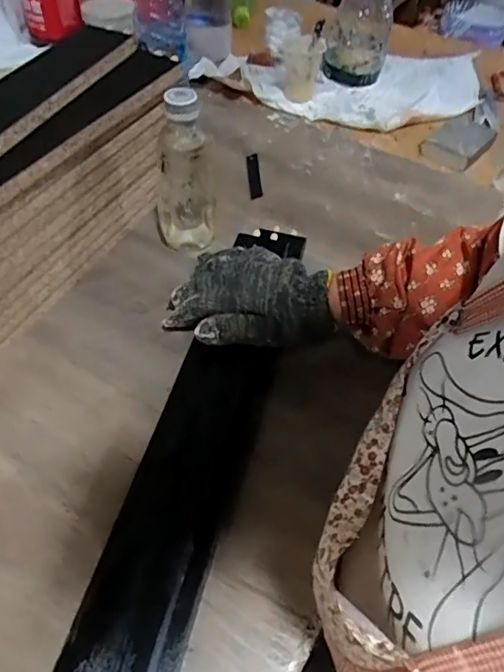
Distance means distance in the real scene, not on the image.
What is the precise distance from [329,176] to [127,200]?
275mm

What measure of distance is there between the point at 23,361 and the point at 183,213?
21.0 cm

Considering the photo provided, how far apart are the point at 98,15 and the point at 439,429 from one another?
79.0 centimetres

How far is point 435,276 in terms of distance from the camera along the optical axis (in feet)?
1.377

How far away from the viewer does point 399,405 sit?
26.7 centimetres

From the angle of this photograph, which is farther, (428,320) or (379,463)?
(428,320)

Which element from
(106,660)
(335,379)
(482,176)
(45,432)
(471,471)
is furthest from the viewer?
(482,176)

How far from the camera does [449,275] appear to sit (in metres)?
0.419

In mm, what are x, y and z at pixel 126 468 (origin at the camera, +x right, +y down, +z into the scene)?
(-99, 105, 396)

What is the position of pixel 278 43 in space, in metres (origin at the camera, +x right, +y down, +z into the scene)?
(0.041, -0.441, 0.756)

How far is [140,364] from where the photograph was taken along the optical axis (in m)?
0.460

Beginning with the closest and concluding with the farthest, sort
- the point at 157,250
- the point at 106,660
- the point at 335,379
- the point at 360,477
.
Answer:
the point at 360,477 < the point at 106,660 < the point at 335,379 < the point at 157,250

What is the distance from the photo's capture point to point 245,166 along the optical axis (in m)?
0.657

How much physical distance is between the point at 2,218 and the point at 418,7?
2.413 meters

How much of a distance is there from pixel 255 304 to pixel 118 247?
206 millimetres

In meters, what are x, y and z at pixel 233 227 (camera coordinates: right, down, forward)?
(-0.021, -0.123, 0.565)

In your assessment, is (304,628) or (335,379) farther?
(335,379)

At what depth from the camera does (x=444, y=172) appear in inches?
25.98

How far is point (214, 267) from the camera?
47.1 centimetres

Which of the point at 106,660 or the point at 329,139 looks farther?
the point at 329,139

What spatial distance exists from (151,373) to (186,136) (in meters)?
0.216

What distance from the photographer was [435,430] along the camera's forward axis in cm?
24.3

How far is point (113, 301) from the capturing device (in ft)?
1.693
